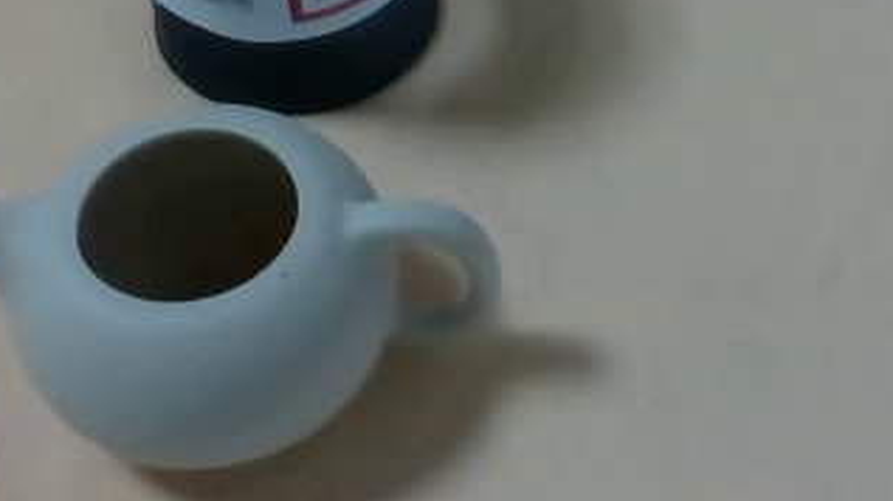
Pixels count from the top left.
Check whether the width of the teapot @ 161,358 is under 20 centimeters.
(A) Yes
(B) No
A

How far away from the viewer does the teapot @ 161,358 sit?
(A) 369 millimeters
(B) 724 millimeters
A

